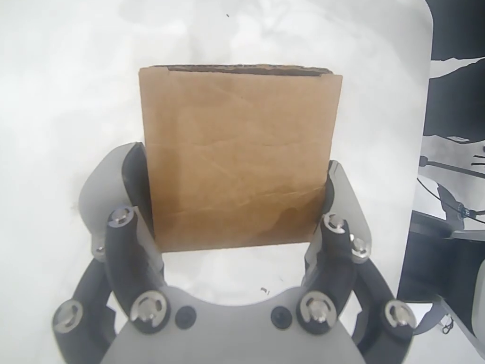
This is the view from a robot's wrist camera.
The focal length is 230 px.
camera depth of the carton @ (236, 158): 9 centimetres.
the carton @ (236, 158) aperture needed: 8 centimetres.
